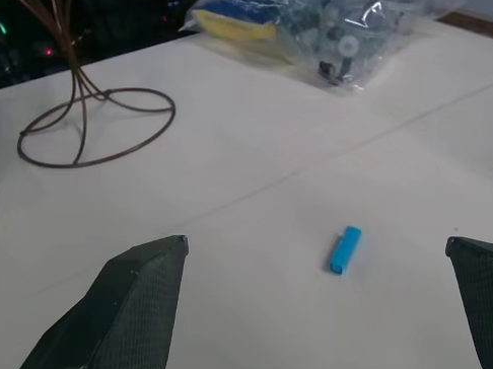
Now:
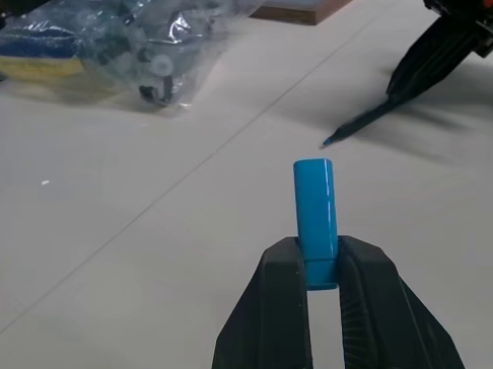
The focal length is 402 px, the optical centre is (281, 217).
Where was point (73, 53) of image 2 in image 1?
[269, 19]
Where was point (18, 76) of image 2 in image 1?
[214, 31]
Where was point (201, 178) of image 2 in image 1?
[359, 157]
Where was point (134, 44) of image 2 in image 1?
[326, 21]
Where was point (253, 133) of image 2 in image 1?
[418, 129]
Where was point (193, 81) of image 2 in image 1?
[370, 68]
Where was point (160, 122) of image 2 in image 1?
[330, 98]
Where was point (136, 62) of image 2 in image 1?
[323, 38]
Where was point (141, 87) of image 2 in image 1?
[321, 62]
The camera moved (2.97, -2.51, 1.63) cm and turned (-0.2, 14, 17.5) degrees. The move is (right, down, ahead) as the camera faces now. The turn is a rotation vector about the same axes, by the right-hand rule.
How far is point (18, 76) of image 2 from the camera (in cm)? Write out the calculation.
In image 1: (214, 31)
Lens distortion: too large to triangulate
Depth ≈ 48.0 cm
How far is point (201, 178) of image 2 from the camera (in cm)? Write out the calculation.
In image 1: (359, 157)
Lens distortion: small
Corrected for the turn = (359, 157) rotated by (0.2, -14, -17.5) degrees = (240, 151)
Disparity in x = 240 - 201 = 39 px
Pixels from centre = 240 - 281 = -41 px
Depth = (focal length · move right - pixels from centre · move ahead) / disparity = (402 · 2.97 - (-41) · 1.63) / 39 = (1193.94 - (-66.83)) / 39 = 1260.77 / 39 = 32.3 cm
